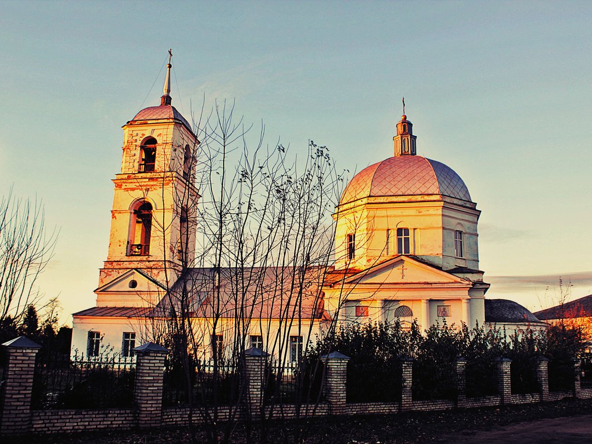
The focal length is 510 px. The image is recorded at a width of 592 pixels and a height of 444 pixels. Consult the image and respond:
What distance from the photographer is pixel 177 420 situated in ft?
35.5

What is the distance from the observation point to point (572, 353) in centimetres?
1874

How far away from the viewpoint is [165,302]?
76.5 ft

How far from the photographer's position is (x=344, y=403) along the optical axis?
12616 millimetres

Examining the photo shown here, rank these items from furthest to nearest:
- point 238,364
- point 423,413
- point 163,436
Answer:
point 423,413, point 163,436, point 238,364

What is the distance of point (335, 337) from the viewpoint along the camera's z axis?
1462cm

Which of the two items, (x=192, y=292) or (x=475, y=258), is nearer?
(x=192, y=292)

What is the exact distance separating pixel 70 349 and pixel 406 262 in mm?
17591

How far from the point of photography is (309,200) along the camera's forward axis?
7.88m

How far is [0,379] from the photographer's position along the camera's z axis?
1088cm

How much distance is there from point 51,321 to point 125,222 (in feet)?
34.5

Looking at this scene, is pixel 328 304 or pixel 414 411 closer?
pixel 414 411

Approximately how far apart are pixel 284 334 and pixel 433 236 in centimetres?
2050

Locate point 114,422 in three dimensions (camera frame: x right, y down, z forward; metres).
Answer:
(-3.63, 4.01, 10.26)

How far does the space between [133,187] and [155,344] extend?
1946 centimetres

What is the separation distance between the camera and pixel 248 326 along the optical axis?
7.13 meters

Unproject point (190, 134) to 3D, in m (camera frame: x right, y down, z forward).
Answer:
(-6.14, -5.07, 29.72)

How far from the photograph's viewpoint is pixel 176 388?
1192 cm

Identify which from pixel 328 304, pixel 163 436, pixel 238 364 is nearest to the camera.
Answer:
pixel 238 364

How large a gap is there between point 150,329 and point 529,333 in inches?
652

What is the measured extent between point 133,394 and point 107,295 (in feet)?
65.2

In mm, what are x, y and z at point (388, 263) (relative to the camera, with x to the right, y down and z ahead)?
(4566, 2062, 24981)

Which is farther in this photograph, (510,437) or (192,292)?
(510,437)
